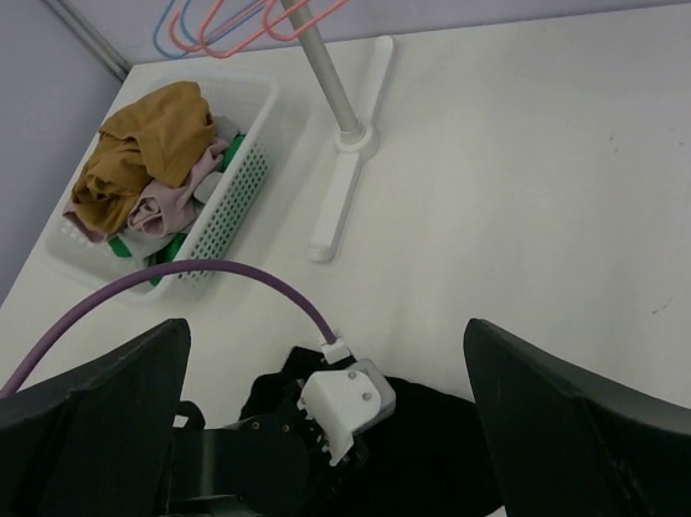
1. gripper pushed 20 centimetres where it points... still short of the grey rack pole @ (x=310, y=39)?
yes
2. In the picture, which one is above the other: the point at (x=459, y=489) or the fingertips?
the fingertips
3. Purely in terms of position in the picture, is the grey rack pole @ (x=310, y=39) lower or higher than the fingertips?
higher
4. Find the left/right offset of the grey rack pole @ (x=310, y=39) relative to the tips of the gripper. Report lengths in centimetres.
1.8 centimetres left
